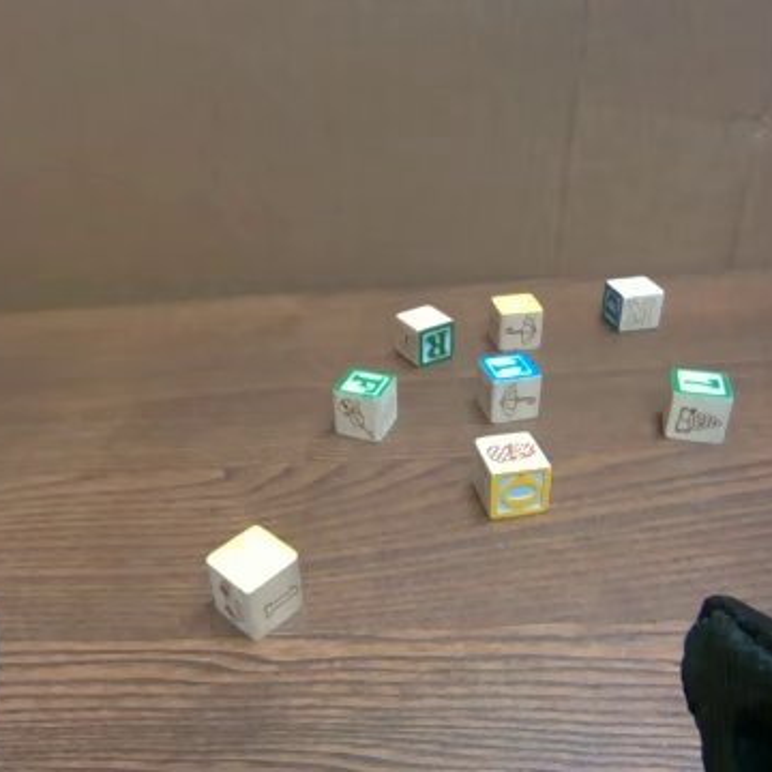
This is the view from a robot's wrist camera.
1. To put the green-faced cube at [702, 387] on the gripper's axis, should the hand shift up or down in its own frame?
down
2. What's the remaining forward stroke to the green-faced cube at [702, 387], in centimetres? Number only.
27.6
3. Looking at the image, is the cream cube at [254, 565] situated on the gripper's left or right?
left
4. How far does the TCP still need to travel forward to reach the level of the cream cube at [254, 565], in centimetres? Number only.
16.3
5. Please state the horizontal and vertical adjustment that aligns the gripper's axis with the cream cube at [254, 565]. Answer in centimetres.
2.6 left, 12.5 down
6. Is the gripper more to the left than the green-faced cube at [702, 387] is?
Yes.
